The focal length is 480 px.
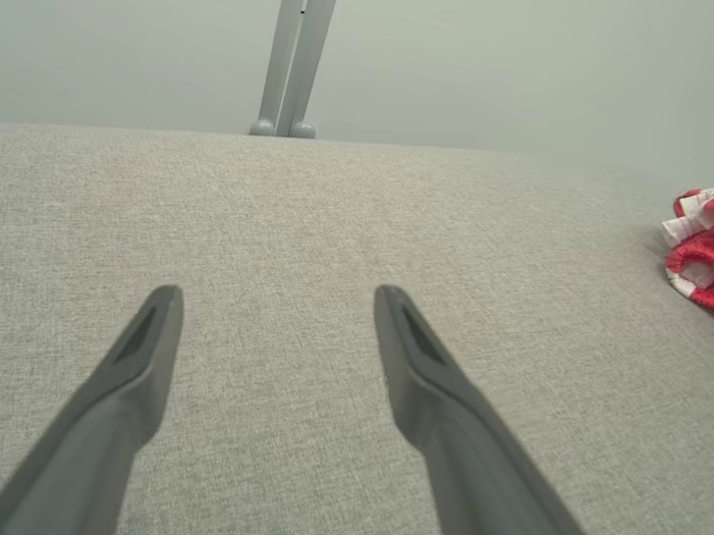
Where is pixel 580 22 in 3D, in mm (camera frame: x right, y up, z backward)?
(357, 397, -847)

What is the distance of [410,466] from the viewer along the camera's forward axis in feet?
0.641

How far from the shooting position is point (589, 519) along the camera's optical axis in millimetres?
210

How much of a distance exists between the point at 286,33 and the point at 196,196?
1.506ft

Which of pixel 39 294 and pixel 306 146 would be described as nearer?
pixel 39 294

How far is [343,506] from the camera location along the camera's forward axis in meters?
0.174

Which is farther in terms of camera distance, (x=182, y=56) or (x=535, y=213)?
(x=182, y=56)

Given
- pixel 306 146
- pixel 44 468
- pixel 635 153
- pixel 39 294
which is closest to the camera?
pixel 44 468

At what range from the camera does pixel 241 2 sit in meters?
0.596

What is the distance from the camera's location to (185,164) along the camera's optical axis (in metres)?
0.319

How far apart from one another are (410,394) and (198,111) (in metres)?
0.669

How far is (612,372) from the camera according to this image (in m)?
0.284

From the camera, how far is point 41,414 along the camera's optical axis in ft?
0.506

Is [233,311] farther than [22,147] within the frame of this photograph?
No

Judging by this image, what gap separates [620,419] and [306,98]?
24.15 inches

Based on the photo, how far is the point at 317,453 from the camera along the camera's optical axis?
185 mm

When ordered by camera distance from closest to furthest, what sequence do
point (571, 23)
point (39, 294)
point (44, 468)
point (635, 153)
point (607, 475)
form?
point (44, 468) → point (39, 294) → point (607, 475) → point (571, 23) → point (635, 153)

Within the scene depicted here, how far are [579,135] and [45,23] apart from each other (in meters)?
0.948

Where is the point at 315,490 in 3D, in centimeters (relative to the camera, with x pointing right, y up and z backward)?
(-1.5, -8.2, -17.4)

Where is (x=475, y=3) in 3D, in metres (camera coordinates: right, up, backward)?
(0.171, 0.389, -0.747)

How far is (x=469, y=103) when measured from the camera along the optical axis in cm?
86.6

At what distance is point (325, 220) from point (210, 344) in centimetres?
13.0
